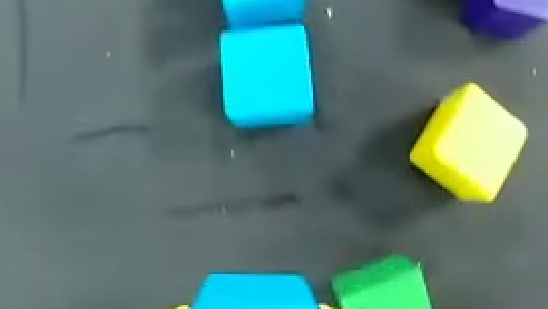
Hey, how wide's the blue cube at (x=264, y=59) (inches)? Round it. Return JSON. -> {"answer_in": 1}
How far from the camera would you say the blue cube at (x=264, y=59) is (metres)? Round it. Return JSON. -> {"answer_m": 0.14}
